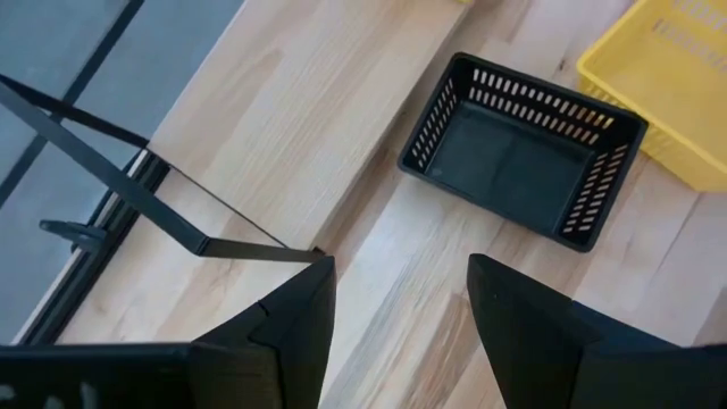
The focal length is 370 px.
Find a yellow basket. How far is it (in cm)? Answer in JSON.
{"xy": [652, 68], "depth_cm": 32.5}
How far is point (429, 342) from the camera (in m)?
0.317
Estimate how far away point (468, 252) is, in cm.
32.6
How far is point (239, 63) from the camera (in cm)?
35.7
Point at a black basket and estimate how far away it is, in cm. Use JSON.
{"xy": [518, 143], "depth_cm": 33.5}
